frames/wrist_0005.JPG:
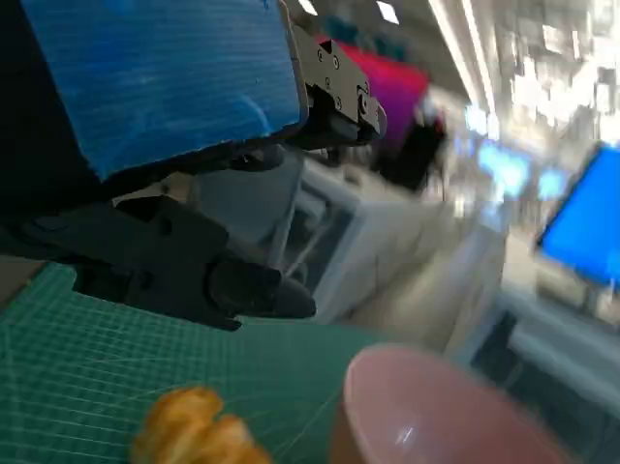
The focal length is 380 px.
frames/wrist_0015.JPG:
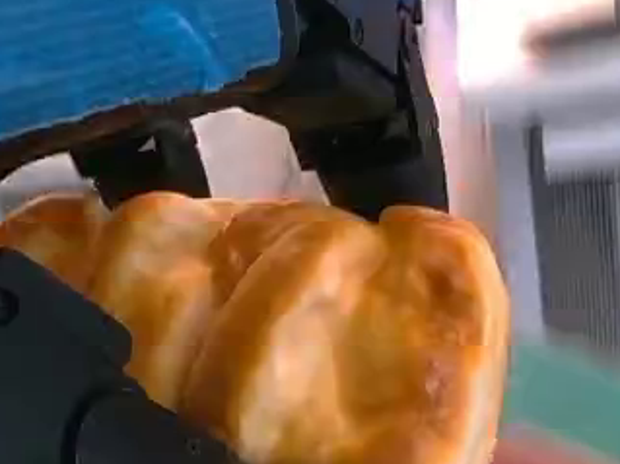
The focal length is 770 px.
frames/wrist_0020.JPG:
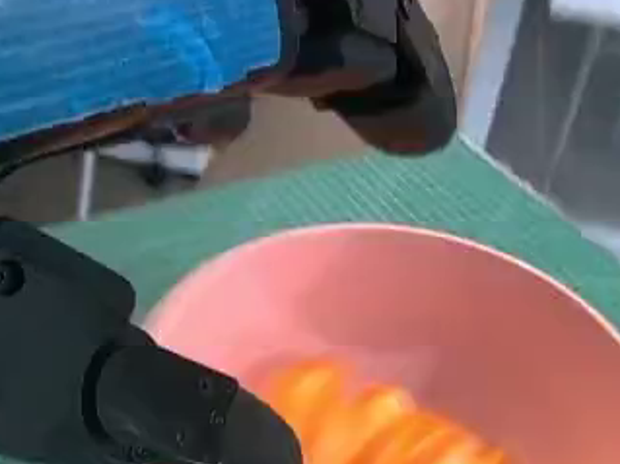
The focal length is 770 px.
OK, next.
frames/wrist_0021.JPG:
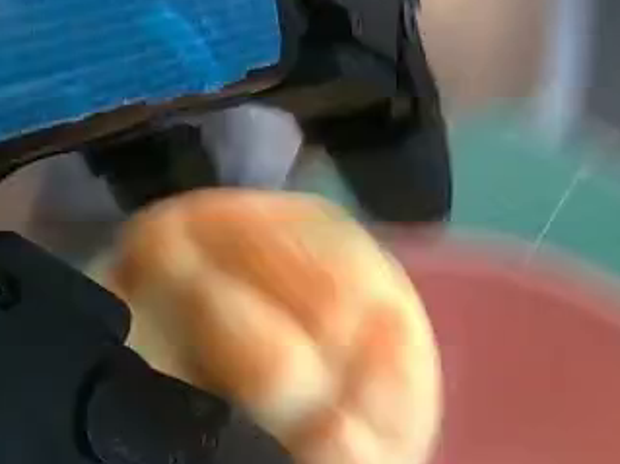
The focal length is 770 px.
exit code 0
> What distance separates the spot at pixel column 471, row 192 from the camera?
44.6 cm
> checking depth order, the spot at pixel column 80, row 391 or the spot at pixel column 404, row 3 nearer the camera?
the spot at pixel column 80, row 391
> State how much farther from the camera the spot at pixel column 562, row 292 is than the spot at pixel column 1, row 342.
15.5 cm
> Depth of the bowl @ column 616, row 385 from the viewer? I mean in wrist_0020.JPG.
29.3 cm
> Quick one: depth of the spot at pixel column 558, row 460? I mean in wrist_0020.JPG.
30.3 cm
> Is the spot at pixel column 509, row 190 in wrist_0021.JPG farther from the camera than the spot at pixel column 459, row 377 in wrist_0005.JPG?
yes
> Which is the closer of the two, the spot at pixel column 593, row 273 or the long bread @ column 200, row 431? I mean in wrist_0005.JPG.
the long bread @ column 200, row 431
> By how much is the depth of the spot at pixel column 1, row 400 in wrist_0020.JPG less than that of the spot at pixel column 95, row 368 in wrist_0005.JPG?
20.1 cm
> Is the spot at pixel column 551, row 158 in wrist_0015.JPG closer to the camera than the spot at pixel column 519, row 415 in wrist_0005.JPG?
no
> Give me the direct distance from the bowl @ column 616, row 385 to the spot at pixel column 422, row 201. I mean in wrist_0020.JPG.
26.6 cm
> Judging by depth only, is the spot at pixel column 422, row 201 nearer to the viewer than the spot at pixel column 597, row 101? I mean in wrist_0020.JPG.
yes
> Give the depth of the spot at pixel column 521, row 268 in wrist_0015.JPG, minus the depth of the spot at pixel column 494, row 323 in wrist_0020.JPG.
71.1 cm
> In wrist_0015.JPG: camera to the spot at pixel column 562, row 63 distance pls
91.1 cm
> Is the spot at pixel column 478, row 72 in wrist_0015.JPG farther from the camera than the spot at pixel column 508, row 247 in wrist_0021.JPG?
yes
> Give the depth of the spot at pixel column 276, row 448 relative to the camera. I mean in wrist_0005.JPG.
29.8 cm
